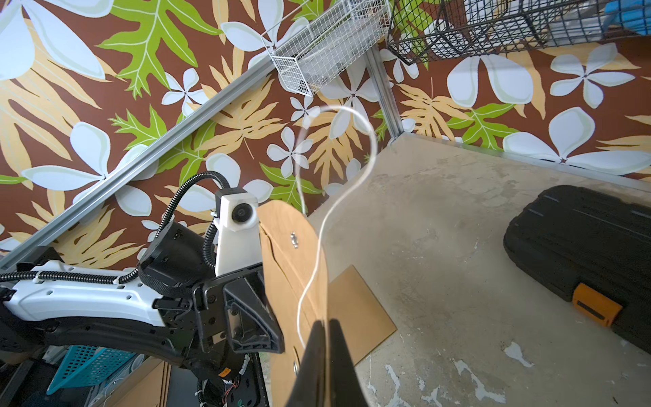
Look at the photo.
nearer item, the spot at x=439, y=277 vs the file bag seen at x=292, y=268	file bag seen at x=292, y=268
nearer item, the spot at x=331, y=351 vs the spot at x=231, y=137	spot at x=331, y=351
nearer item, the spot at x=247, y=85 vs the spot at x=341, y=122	spot at x=247, y=85
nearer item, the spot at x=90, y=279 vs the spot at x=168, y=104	spot at x=90, y=279
